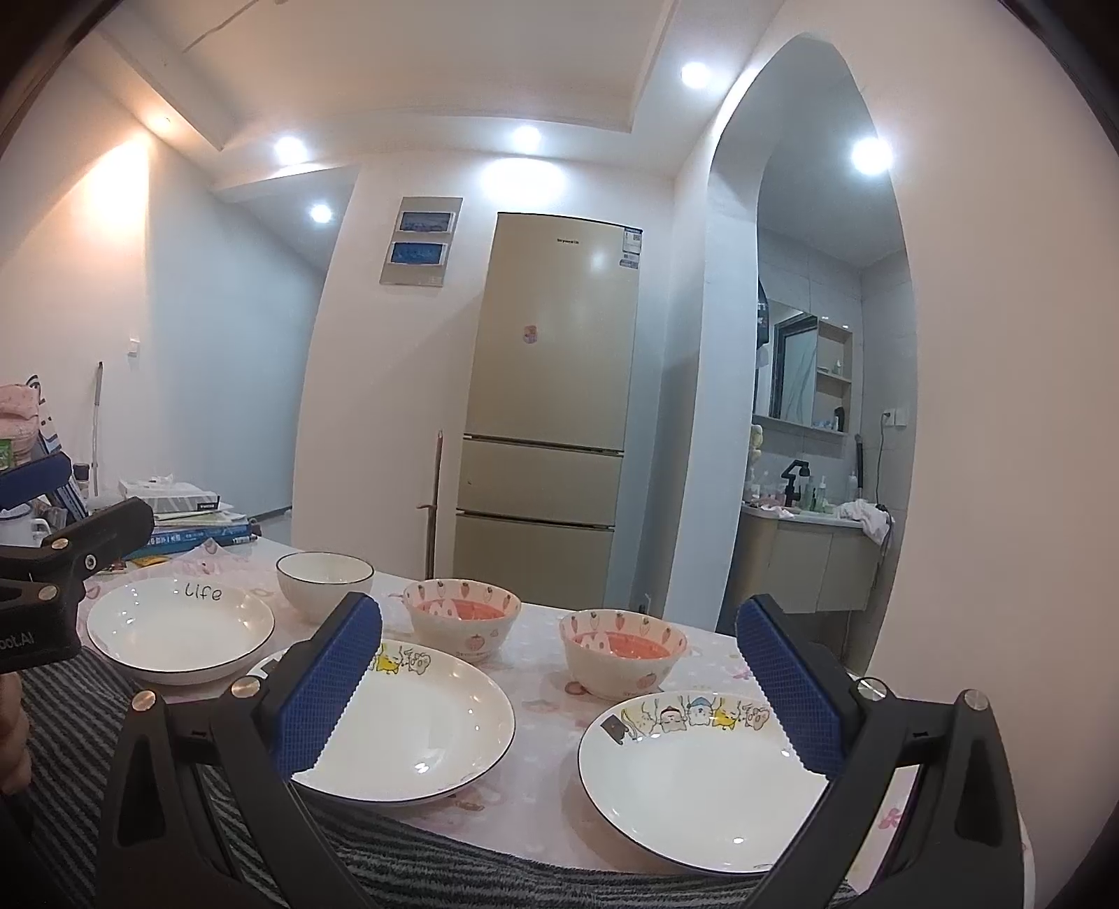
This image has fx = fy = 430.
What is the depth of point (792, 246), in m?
1.88
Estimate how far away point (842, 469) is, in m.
1.93
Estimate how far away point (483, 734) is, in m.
0.26
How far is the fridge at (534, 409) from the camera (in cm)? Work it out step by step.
Physical size ≈ 50.5 cm
Edges: (469, 402), (625, 419)
Size in pixels = √((625 − 469)² + (419 − 402)²) = 157 px
Depth = focal length × physical size / size in pixels = 430 × 50.5 / 157 = 138.3 cm
